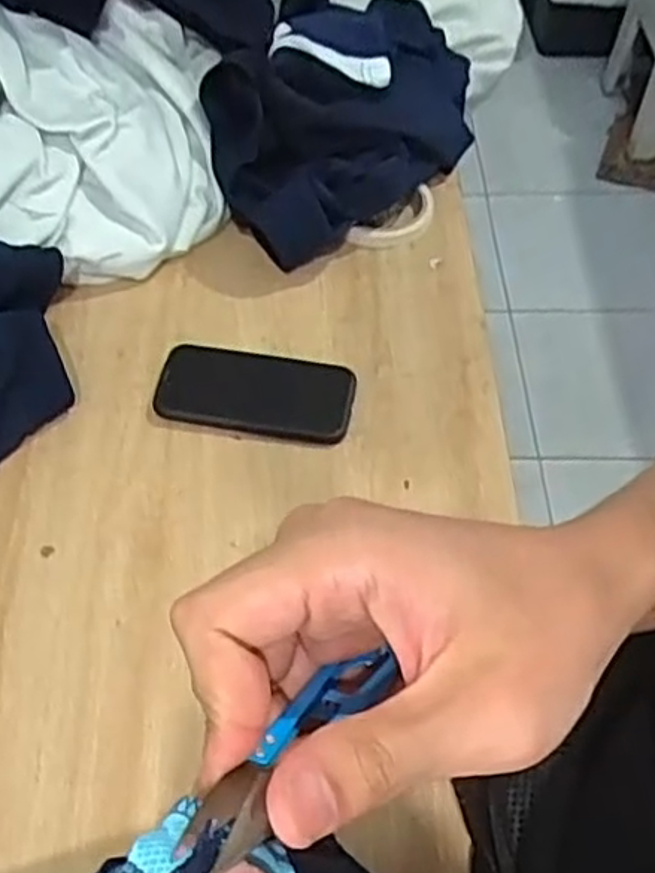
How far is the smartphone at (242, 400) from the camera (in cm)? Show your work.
Opposite edges: (157, 381), (352, 409)
True size across the view ≈ 15.8 cm
Apparent size = √((352 − 157)² + (409 − 381)²) = 197 px
Focal length ≈ 880 px
Depth = focal length × true size / apparent size = 880 × 15.8 / 197 = 70.6 cm
